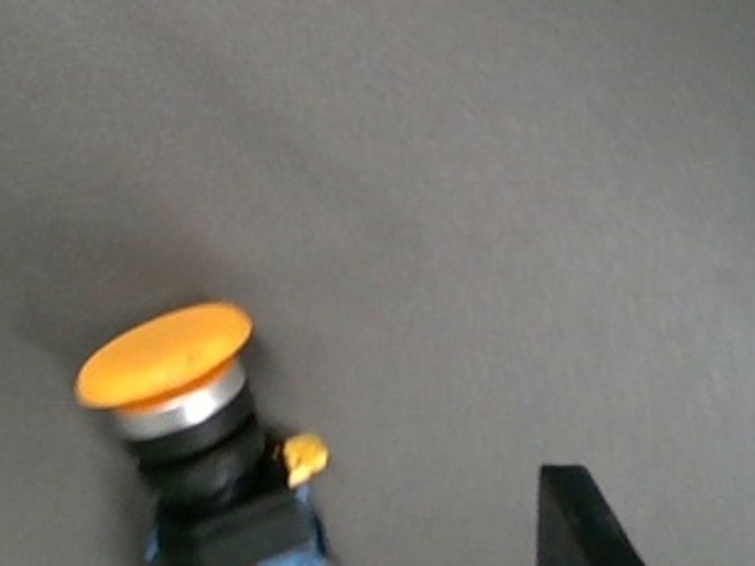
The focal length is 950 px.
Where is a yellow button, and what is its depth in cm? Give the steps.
Pixel: (180, 351)
Opposite edges: (77, 392), (250, 323)
Apparent size = √((250 - 77)² + (392 - 323)²) = 186 px
Physical size ≈ 3.9 cm
Distance = focal length × physical size / apparent size = 950 × 3.9 / 186 = 19.9 cm
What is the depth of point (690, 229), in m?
0.237
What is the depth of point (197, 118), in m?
0.222
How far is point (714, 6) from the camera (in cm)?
23.4
